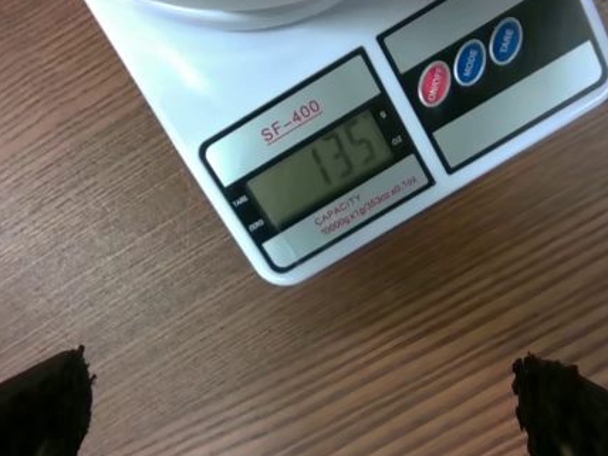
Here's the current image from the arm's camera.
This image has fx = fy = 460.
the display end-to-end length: 50 millimeters
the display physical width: 21 millimeters
